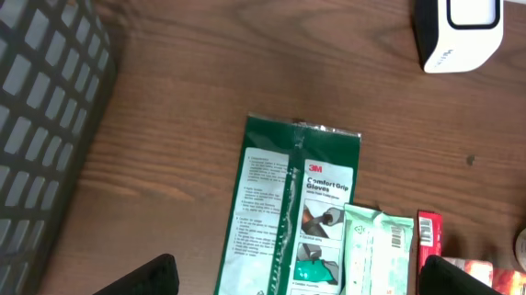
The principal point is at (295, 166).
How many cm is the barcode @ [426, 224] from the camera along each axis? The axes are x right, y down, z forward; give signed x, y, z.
(15.4, 7.0, 35.3)
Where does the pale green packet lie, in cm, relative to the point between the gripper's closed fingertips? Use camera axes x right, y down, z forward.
(9.2, 4.0, 23.4)
